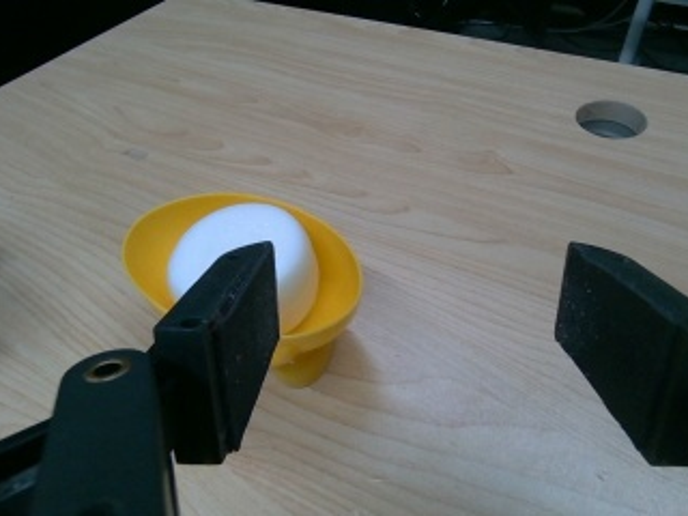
[request] How distant is the yellow cup @ (334, 282) from pixel (302, 405), in cm? Answer in JSON.
[reply] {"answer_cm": 6.1}
[request] Depth of the yellow cup @ (334, 282) from the viewer, in cm? Answer in JSON.
[reply] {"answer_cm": 21.8}
[request] What's the depth of pixel (592, 50) in this frame, in cm? Answer in JSON.
[reply] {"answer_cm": 154.2}
[request] Am I right that pixel (435, 145) is closer to the camera than pixel (54, 136), or not? Answer in JSON.
[reply] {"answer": true}
[request] Along the viewing direction, how far away is pixel (340, 297), in cm? Answer in JSON.
[reply] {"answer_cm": 20.9}
[request] depth from camera for pixel (207, 250)
Use cm. Answer in JSON.
[reply] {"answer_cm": 21.3}
